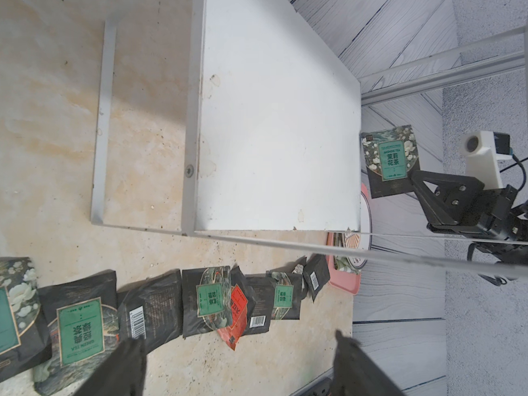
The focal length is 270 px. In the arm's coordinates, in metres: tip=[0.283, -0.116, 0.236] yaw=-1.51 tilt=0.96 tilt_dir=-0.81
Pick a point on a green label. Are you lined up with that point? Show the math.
Green label: at (387, 159)
Spot straight below the gripper: (48, 266)
Offset right in the image ~ 0.344 m
Offset up in the image ~ 0.114 m
Image right, in the arm's axes = (cos(yaw), sin(yaw)) = (cos(-1.51), sin(-1.51)) = (0.061, -0.998)
Image up, in the arm's axes = (-sin(yaw), cos(yaw)) = (0.998, 0.061)
Move = offset right * image right + offset up * image up = 0.344 * (0.061, -0.998) + 0.114 * (0.998, 0.061) = (0.135, -0.336) m
Goal = tip + move = (0.283, -0.116) + (0.135, -0.336) = (0.418, -0.452) m
Distance to move = sqrt(0.135**2 + (-0.336)**2) = 0.362 m
Lined up (within 0.02 m)? 0.362 >= 0.02, so no
